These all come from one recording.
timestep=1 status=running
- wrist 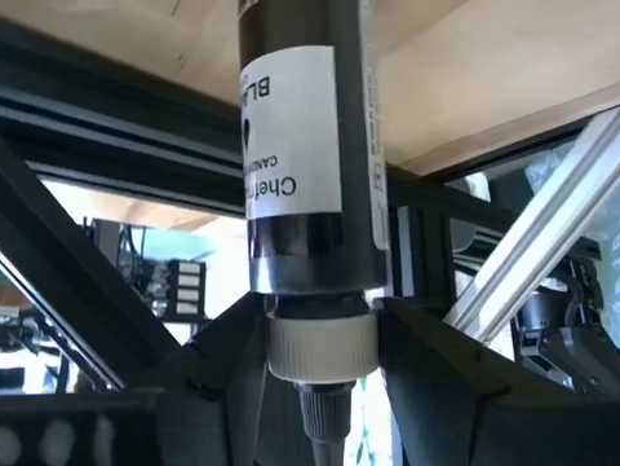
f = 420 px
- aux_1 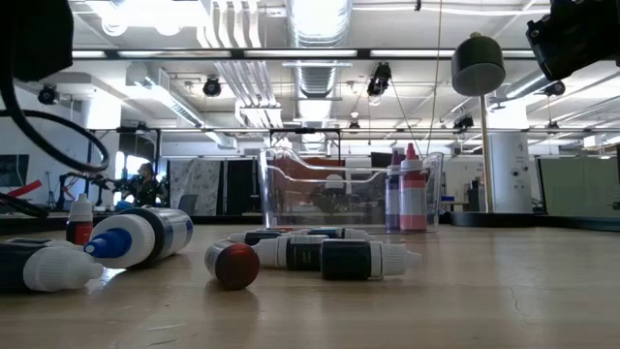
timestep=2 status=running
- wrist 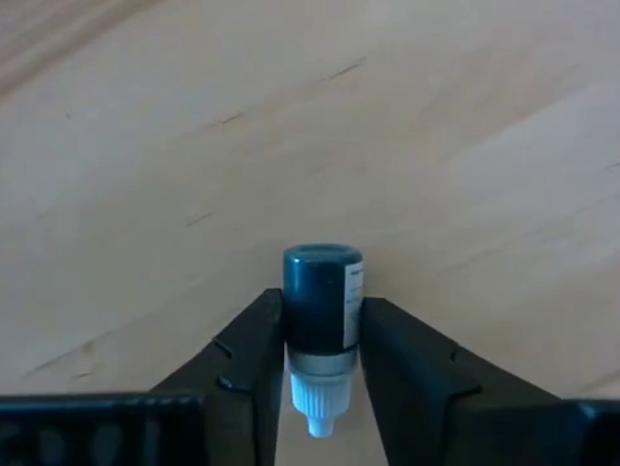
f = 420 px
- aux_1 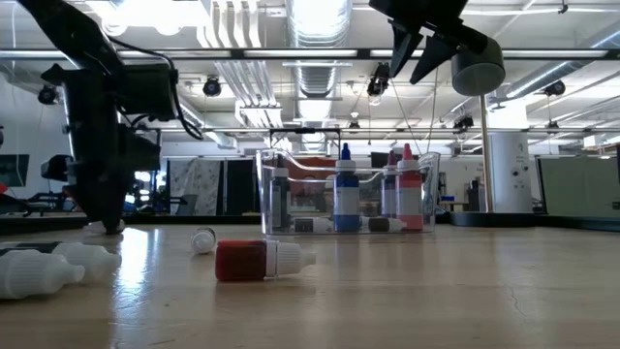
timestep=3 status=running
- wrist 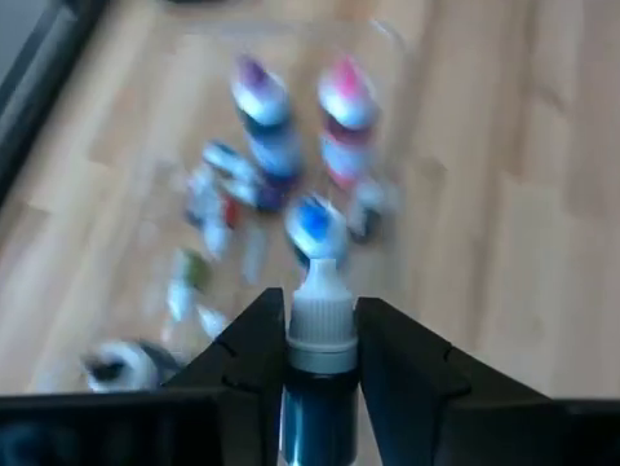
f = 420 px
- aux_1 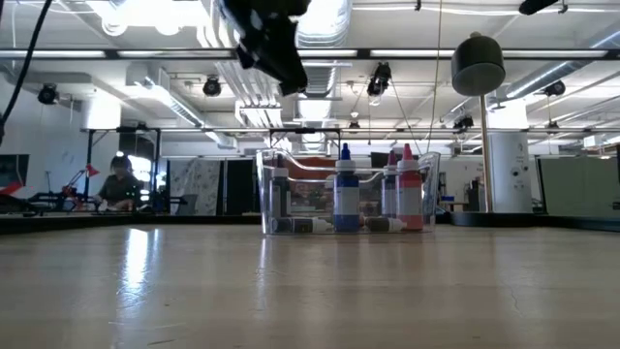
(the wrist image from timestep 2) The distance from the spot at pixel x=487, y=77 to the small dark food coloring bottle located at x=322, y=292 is 7 centimetres.
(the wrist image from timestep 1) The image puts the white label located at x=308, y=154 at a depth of 9 centimetres.
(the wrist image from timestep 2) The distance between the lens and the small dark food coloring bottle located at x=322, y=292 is 10 centimetres.
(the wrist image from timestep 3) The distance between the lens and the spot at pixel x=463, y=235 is 32 centimetres.
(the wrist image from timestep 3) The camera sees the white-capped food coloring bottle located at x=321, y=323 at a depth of 9 centimetres.
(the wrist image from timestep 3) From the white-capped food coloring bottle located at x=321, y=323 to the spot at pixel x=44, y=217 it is 36 centimetres.
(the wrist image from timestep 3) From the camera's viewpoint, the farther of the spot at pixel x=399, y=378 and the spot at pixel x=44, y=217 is the spot at pixel x=44, y=217.
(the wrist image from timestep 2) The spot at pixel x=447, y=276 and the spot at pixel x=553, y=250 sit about 3 centimetres from each other.
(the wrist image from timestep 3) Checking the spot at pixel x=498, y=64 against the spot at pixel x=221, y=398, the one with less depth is the spot at pixel x=221, y=398.
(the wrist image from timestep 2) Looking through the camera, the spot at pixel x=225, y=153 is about 11 centimetres away.
